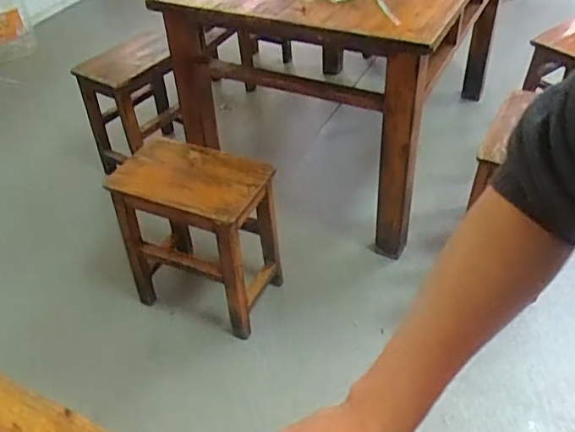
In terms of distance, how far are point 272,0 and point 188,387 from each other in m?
1.124

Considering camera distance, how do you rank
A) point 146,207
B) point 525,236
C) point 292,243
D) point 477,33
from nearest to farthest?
point 525,236 → point 146,207 → point 292,243 → point 477,33

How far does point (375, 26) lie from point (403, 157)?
349 millimetres

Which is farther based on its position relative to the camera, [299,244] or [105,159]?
[105,159]

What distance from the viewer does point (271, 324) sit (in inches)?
65.68

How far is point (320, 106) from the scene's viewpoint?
102.23 inches

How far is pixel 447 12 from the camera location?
1406 mm

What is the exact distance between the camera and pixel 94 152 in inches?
85.85

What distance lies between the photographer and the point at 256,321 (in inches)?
65.50

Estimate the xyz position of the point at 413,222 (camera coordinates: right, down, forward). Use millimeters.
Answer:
(416, 21, 1859)

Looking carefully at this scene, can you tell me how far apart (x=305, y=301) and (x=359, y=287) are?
0.606ft

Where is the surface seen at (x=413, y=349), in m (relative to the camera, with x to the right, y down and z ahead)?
(0.089, 0.094, 0.399)

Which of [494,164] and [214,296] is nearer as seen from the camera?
[494,164]

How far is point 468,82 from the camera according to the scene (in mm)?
2533

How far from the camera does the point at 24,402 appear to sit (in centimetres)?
61.9

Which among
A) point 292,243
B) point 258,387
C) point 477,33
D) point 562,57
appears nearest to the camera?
point 258,387

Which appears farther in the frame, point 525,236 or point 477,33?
point 477,33

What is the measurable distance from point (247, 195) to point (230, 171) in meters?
0.080

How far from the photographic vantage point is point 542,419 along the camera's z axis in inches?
56.28

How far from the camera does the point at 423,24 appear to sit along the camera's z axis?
4.463 feet

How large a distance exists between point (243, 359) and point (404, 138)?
781 millimetres

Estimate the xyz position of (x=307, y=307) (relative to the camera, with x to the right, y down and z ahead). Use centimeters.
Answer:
(6.1, 28.0, 172.2)

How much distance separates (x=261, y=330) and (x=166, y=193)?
51.0 centimetres
